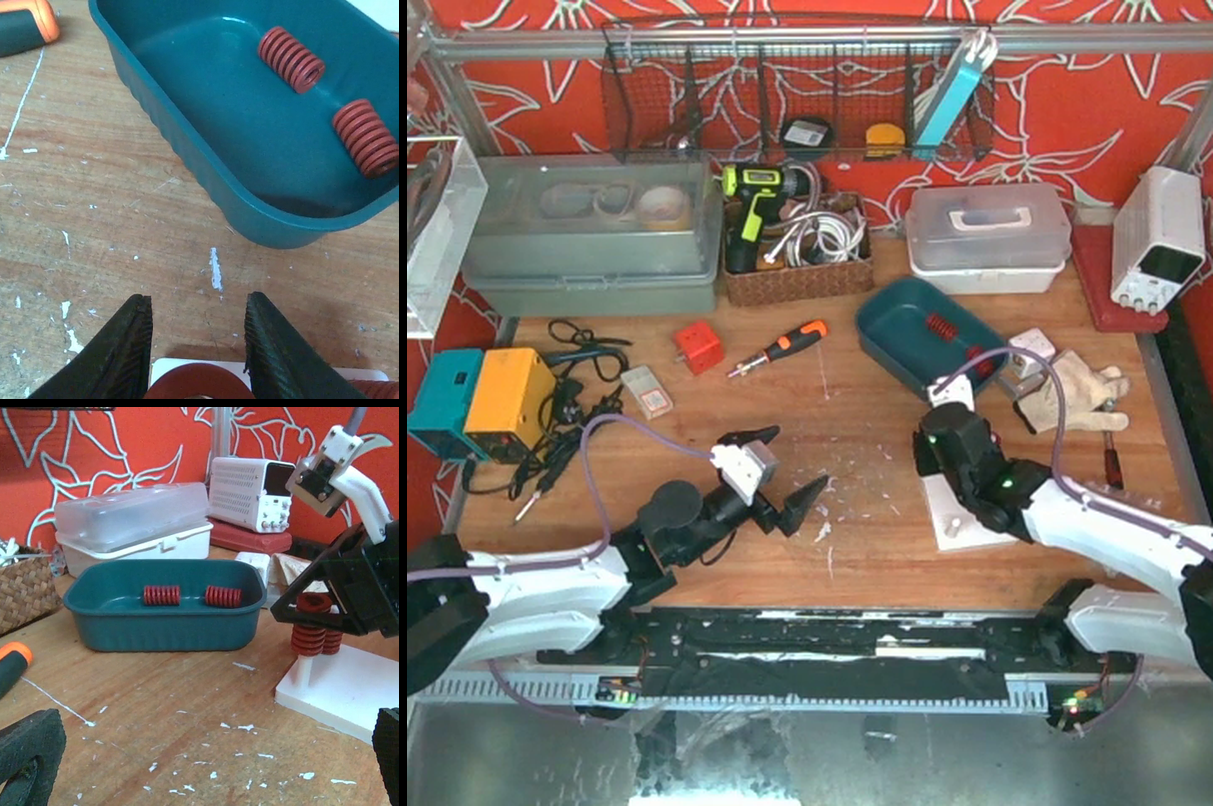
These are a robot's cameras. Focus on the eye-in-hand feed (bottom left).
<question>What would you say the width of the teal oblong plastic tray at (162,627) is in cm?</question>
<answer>22.2 centimeters</answer>
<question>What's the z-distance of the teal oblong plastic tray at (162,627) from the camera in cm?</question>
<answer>37.1 centimeters</answer>
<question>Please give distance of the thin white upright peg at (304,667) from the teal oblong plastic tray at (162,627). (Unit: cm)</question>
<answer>16.2 centimeters</answer>
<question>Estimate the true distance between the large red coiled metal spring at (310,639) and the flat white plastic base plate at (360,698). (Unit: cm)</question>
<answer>8.6 centimeters</answer>
